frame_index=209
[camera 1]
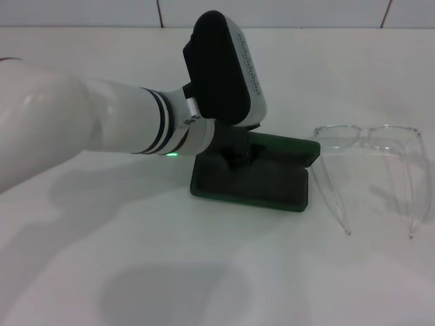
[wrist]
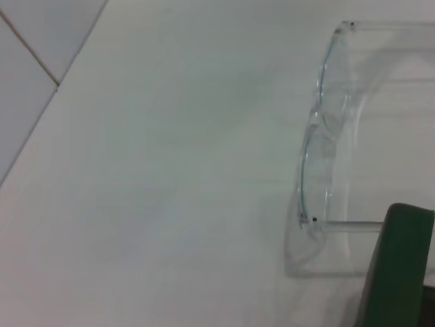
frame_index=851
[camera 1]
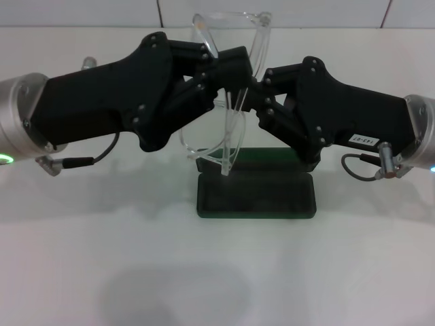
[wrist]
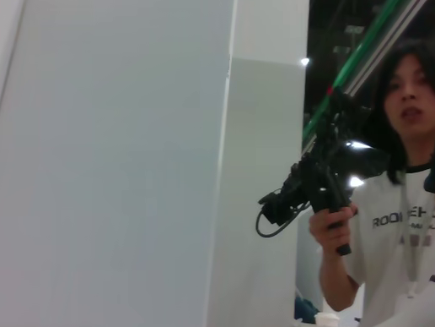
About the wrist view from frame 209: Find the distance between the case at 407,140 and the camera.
0.313 m
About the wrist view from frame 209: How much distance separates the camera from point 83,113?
0.431 m
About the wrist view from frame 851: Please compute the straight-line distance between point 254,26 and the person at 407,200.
1.244 m
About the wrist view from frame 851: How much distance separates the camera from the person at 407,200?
1.097 m
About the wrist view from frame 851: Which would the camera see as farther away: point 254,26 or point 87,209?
point 254,26
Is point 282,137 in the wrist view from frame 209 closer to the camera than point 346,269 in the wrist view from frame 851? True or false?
true
